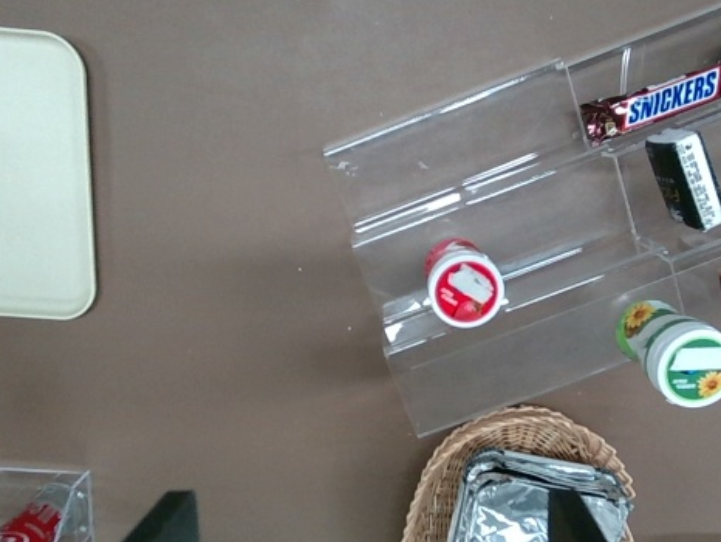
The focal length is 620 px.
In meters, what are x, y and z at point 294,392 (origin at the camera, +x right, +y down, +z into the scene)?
(-0.066, 0.124, 0.631)

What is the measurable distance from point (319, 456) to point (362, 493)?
0.205 ft

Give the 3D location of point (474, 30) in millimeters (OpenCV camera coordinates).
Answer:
(101, -213, 543)

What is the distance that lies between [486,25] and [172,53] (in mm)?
278

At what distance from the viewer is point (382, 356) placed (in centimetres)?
61.9

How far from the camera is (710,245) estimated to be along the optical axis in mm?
537

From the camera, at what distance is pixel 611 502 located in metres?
0.55

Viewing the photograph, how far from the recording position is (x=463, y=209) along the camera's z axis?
0.57 metres

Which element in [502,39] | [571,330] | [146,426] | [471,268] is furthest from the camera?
[146,426]

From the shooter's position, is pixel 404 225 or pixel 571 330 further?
pixel 404 225

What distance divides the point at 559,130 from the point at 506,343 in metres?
0.21

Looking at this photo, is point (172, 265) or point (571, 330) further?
point (172, 265)

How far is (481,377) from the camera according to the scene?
0.50 meters

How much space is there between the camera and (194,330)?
62.5cm

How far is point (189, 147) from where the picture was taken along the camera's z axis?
1.920 feet

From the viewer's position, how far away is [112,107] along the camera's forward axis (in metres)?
0.58

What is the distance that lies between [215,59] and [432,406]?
358mm

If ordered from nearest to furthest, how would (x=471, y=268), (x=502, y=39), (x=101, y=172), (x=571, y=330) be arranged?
(x=471, y=268)
(x=571, y=330)
(x=502, y=39)
(x=101, y=172)

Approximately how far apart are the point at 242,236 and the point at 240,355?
12.1 centimetres

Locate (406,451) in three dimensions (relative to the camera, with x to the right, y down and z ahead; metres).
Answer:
(0.048, 0.190, 0.638)

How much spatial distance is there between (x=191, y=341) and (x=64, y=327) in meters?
0.12

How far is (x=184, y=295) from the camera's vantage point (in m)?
0.62

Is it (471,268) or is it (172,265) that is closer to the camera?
(471,268)
